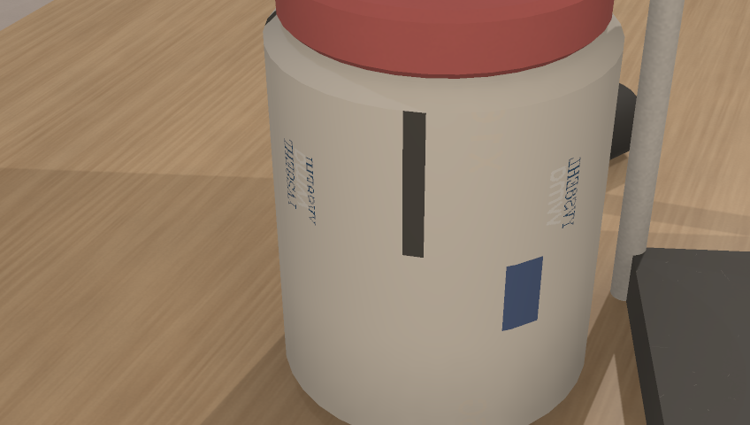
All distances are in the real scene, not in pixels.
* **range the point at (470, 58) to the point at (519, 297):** 62 millimetres
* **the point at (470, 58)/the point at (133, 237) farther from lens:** the point at (133, 237)
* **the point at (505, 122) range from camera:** 224 millimetres
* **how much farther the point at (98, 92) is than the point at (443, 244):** 207 millimetres
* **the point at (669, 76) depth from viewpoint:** 289 millimetres
